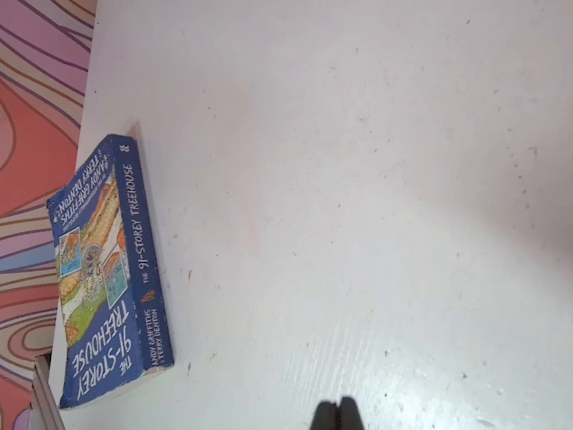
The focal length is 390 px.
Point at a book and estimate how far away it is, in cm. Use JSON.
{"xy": [108, 279], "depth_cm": 32.7}
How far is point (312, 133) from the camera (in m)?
0.215
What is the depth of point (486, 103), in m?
0.152
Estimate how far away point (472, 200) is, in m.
0.154
